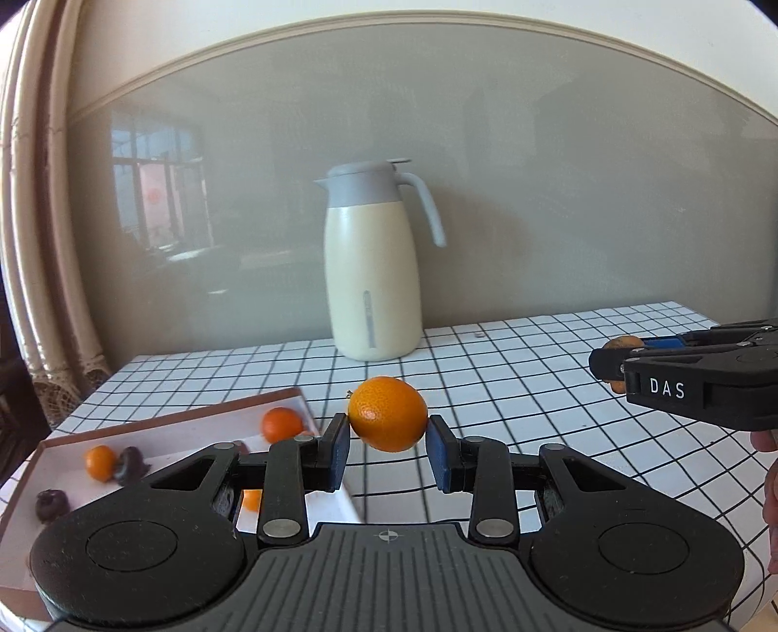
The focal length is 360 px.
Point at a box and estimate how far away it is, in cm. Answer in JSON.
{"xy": [161, 423], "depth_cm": 32.3}
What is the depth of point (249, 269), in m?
0.60
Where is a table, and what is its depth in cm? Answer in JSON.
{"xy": [535, 389], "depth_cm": 41.1}
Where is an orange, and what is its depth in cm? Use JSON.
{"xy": [388, 414], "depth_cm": 14.3}
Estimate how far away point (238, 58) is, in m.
0.47
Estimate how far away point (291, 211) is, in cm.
57.2
